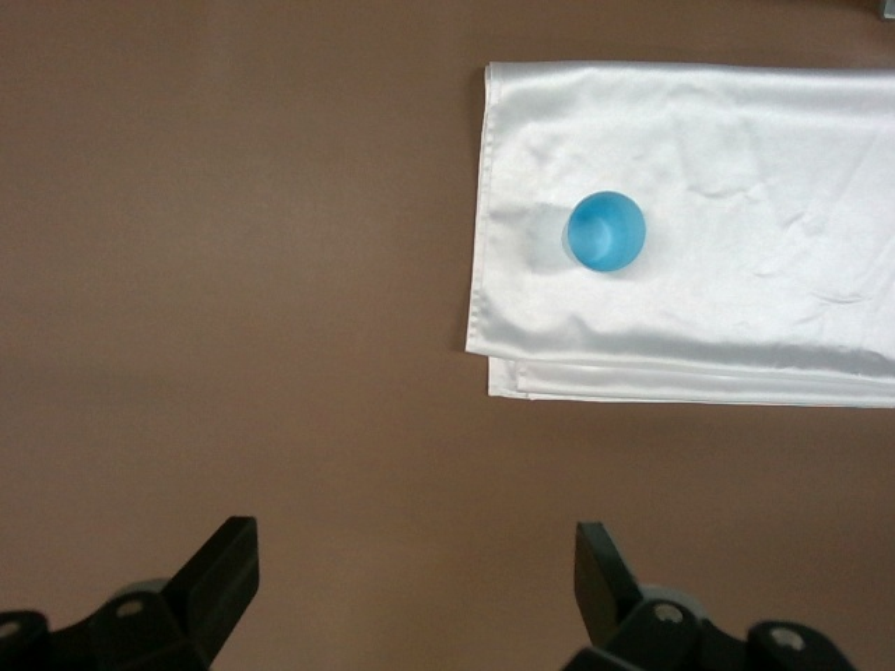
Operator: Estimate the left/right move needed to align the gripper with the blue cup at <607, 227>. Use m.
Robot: Right by 0.165 metres
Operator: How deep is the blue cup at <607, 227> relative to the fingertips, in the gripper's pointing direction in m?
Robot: About 0.391 metres
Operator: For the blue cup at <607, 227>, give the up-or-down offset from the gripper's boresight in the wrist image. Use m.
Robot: Up by 0.143 metres
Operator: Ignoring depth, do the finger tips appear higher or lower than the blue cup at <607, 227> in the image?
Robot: Lower
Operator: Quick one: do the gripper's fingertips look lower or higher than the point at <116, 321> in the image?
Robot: Lower
